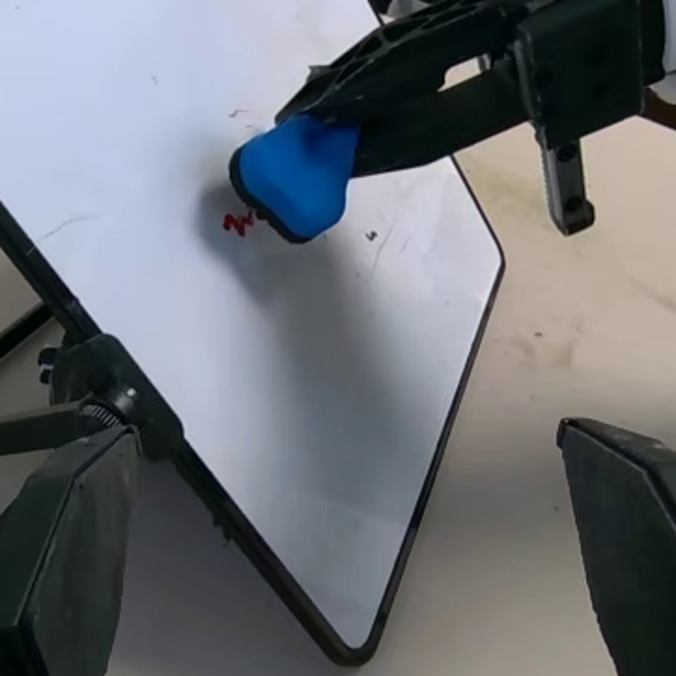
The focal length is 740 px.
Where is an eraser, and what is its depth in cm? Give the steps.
Position in the image: (295, 176)
Opposite edges: (277, 232), (302, 115)
Span in pixels = sqrt((302 - 277)^2 + (232 - 115)^2) = 120 px
Actual span ≈ 2.0 cm
Depth = focal length * actual span / span in pixels = 740 * 2.0 / 120 = 12.3 cm
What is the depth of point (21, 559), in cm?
6.4
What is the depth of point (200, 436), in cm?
10.7
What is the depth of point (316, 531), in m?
0.122
